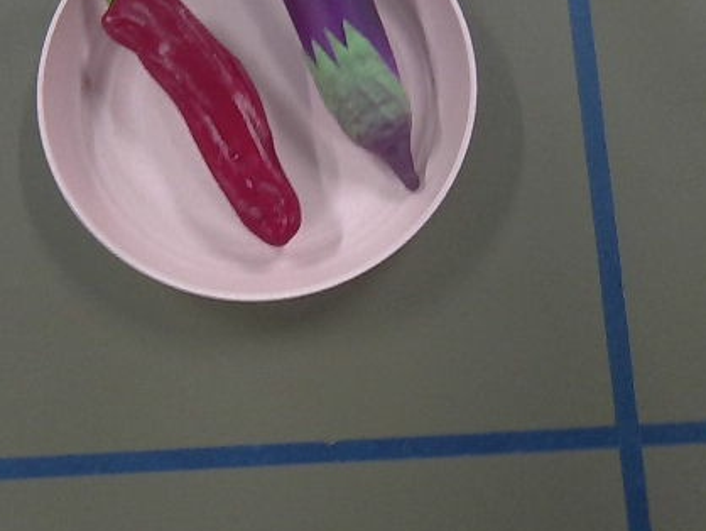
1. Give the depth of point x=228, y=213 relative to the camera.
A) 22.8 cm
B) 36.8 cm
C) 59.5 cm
B)
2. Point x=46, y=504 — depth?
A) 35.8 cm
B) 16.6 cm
A)
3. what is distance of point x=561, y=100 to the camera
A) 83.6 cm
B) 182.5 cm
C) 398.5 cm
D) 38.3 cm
D)
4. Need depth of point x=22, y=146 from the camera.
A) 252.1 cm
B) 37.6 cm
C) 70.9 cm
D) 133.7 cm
B)
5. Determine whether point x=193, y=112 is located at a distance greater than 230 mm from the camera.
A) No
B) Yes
B)
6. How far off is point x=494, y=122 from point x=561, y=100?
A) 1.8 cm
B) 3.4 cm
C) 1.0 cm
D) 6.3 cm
B)
